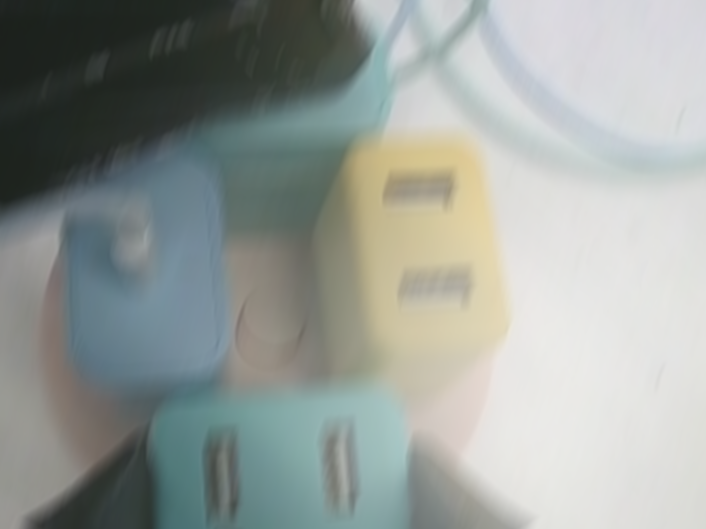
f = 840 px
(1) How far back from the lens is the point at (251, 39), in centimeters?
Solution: roughly 12.4 centimetres
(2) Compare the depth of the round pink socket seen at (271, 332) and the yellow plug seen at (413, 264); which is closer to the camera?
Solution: the yellow plug
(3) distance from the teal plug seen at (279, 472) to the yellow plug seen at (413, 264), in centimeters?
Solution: roughly 4.2 centimetres
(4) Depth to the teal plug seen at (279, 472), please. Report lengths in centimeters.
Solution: roughly 12.5 centimetres
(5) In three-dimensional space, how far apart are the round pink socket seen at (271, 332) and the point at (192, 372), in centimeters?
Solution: roughly 4.4 centimetres
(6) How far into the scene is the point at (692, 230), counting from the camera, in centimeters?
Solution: roughly 24.6 centimetres
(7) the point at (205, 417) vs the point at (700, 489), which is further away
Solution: the point at (700, 489)
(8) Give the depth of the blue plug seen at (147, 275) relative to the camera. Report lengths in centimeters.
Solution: roughly 13.5 centimetres
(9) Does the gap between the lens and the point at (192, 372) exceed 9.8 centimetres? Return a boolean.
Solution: true
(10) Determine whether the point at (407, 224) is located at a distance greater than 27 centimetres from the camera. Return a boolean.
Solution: false
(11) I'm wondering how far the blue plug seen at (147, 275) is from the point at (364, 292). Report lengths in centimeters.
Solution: roughly 3.6 centimetres
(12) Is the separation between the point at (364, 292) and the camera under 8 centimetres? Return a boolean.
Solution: false
